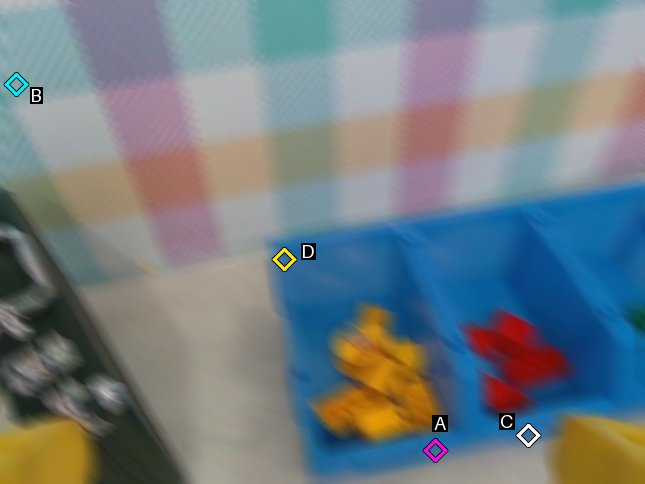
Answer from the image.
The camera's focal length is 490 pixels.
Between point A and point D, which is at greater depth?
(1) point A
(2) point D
2
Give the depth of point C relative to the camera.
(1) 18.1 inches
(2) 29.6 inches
1
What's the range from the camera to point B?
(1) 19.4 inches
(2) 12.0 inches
1
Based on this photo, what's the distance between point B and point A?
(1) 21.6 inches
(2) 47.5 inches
1
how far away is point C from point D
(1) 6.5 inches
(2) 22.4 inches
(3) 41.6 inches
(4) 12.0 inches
4
